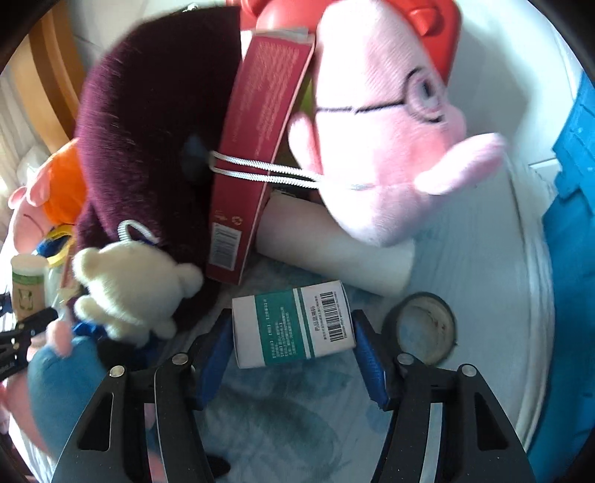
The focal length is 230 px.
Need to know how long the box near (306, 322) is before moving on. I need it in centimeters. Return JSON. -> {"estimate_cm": 5.7}
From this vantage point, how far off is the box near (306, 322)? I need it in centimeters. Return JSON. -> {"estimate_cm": 10.5}
